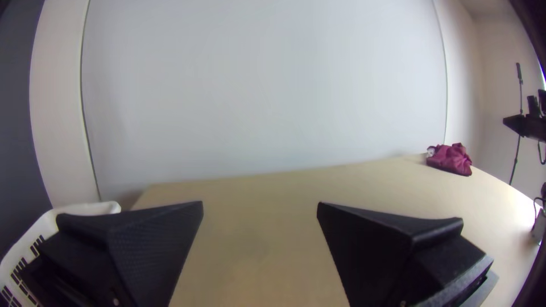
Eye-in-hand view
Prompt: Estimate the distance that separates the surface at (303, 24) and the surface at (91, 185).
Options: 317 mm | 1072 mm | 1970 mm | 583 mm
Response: 1072 mm

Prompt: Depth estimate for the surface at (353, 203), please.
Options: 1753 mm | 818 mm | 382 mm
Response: 382 mm

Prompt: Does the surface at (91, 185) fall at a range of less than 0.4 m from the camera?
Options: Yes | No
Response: No

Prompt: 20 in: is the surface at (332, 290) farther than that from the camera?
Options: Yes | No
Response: No

